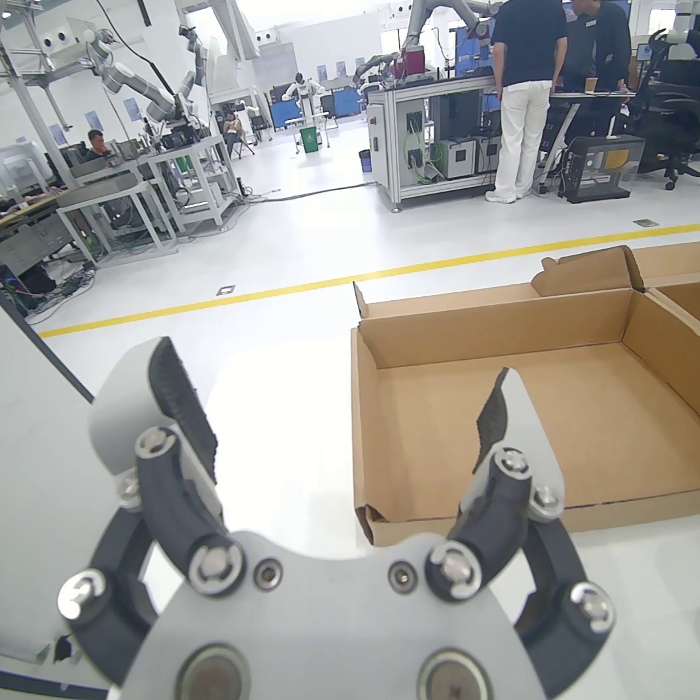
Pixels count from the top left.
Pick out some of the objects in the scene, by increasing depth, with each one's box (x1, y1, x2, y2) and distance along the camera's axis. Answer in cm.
metal equipment cabinet: [367, 76, 495, 211]; 269.3 cm
computer monitor: [60, 141, 88, 168]; 370.1 cm
green trash bin: [300, 126, 319, 153]; 543.3 cm
black office chair: [320, 93, 336, 119]; 548.6 cm
black office chair: [250, 115, 272, 143]; 584.5 cm

